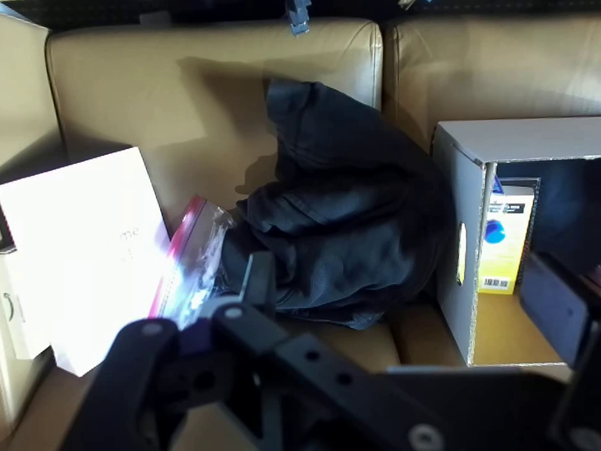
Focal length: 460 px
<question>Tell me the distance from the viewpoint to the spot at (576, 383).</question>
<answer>8.0cm</answer>
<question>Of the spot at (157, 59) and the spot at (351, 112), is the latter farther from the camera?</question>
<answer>No</answer>
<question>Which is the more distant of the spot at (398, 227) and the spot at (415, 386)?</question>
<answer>The spot at (398, 227)</answer>
